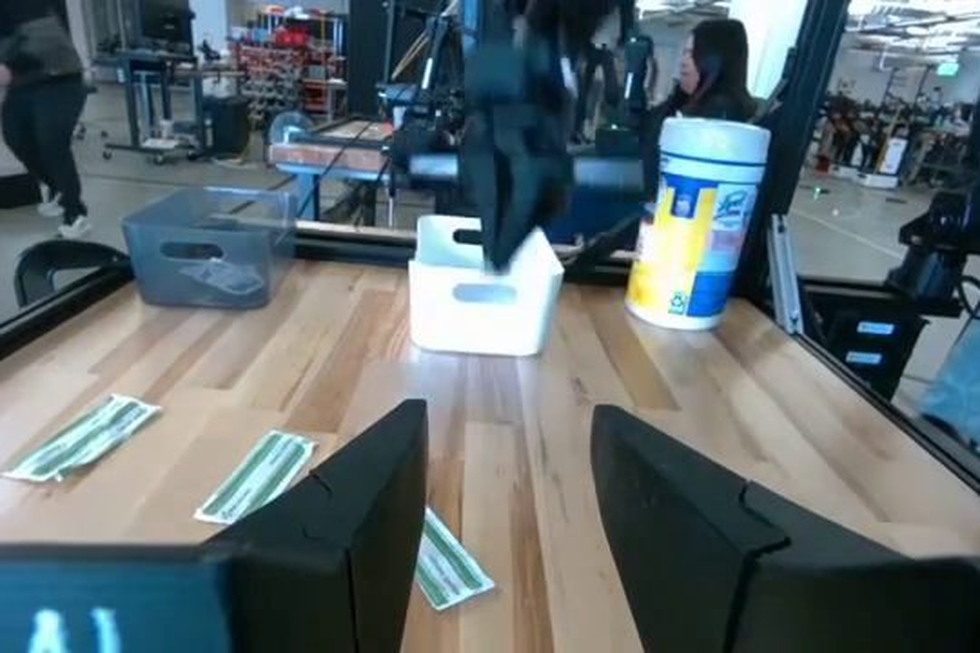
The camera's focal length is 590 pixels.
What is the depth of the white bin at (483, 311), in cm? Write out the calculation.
Real span ≈ 12.9 cm
Opposite edges: (411, 281), (557, 293)
Span in the image = √((557 − 411)² + (293 − 281)²) = 146 px
Distance from the camera = focal length × real span / span in the image = 590 × 12.9 / 146 = 52.1 cm
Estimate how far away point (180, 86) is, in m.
4.547
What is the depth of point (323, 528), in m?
0.060
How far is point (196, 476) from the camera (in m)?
0.355
